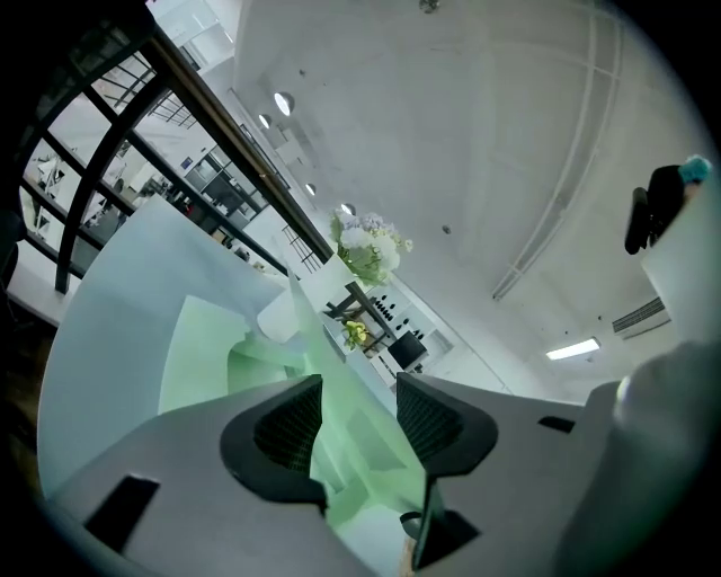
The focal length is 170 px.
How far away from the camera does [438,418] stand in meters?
0.06

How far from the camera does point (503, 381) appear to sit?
2767mm

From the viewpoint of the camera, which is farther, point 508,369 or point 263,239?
point 263,239

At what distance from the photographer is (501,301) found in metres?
3.38

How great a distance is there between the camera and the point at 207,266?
300 millimetres

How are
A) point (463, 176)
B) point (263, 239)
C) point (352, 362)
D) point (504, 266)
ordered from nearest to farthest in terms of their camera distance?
point (352, 362) → point (463, 176) → point (504, 266) → point (263, 239)

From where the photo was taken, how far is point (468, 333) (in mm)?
3432

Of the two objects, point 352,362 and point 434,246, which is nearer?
point 352,362

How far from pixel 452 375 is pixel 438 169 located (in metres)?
4.14

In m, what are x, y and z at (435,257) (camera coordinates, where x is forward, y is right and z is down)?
(4.253, 1.979, -0.922)

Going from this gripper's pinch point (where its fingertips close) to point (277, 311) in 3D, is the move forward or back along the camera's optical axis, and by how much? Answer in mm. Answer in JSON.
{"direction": "forward", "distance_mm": 238}

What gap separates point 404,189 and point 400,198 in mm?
324

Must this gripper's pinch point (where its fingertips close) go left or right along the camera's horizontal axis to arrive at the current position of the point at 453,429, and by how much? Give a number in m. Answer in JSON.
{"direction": "right", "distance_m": 0.027}

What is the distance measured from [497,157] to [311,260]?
5560 mm

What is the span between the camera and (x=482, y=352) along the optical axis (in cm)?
317.1

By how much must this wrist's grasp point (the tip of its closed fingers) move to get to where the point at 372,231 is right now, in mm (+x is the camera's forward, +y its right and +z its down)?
(211, 15, -172)

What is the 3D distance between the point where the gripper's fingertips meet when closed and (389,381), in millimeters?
1814

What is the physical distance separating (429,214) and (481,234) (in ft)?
4.16

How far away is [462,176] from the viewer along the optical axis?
7.392ft

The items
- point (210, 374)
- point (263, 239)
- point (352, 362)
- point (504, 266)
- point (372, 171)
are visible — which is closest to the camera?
point (210, 374)

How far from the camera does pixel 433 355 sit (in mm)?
5035

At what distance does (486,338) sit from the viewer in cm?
324.9

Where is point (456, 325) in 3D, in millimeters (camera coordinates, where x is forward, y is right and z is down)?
(3587, 2211, 756)

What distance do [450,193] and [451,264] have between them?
188.7cm

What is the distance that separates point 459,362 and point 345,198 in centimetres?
579.6

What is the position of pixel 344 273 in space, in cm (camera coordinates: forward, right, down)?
(36.4, -3.5, -4.1)

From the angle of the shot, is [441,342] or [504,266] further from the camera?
[441,342]
